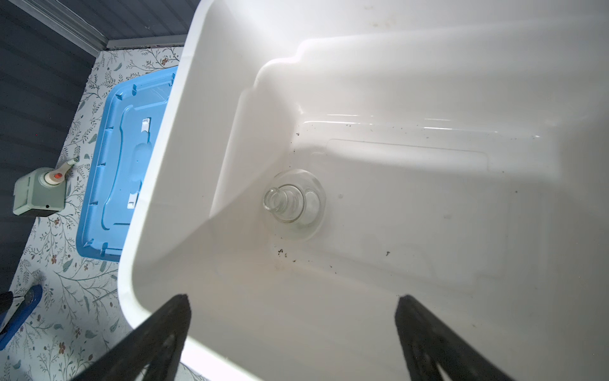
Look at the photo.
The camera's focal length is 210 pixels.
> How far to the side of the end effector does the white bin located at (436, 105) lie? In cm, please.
Approximately 15.6 centimetres to the right.
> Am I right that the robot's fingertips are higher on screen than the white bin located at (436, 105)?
No.
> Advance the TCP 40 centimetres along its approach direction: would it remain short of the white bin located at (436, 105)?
No
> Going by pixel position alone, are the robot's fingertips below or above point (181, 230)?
The robot's fingertips appear below point (181, 230) in the picture.
